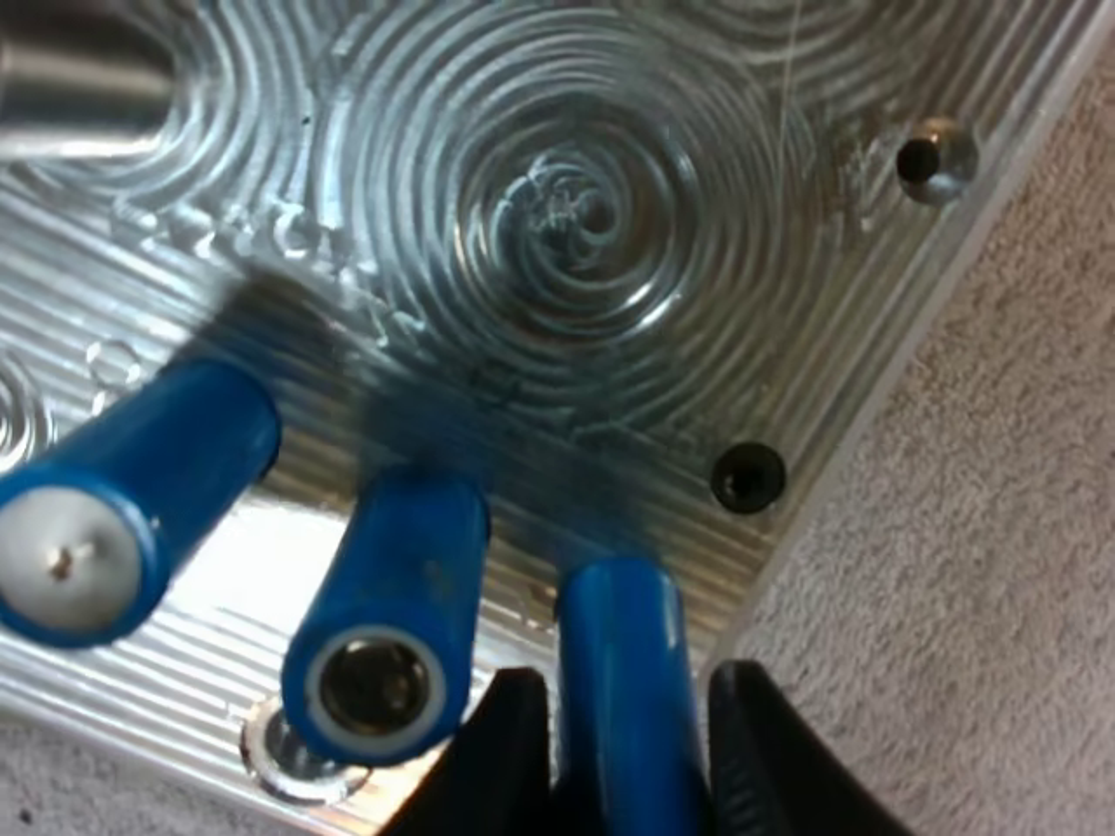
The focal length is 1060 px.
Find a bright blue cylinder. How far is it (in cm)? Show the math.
Pixel: (622, 645)
Edges: (562, 700), (692, 694)
Size in pixels = √((692 − 562)² + (700 − 694)²) = 130 px
Actual size ≈ 1.5 cm
Distance = focal length × actual size ÷ size in pixels = 1060 × 1.5 ÷ 130 = 12.2 cm
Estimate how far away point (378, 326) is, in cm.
13.4
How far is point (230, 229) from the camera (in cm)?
13.0
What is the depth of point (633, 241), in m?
0.134
